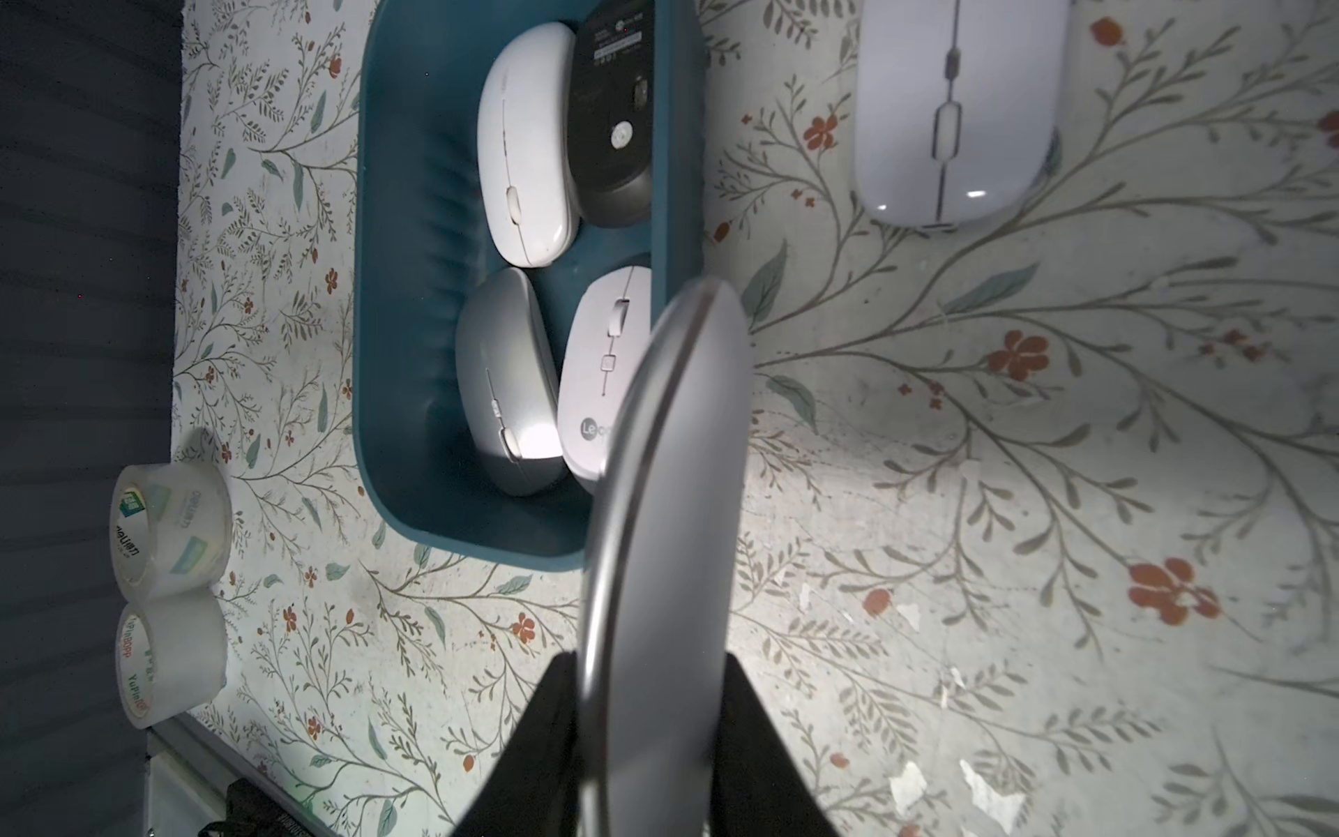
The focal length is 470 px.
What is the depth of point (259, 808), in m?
0.378
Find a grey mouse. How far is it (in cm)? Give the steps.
Pixel: (504, 356)
Opposite edges: (483, 283), (535, 492)
Size in the image = sqrt((535 - 483)**2 + (492 - 283)**2) = 215 px
True size ~ 10.4 cm
Depth = focal length * true size / size in the image = 470 * 10.4 / 215 = 22.7 cm
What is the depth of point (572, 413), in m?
0.202
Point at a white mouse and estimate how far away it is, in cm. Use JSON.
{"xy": [523, 102], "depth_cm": 21.3}
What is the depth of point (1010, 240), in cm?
15.8
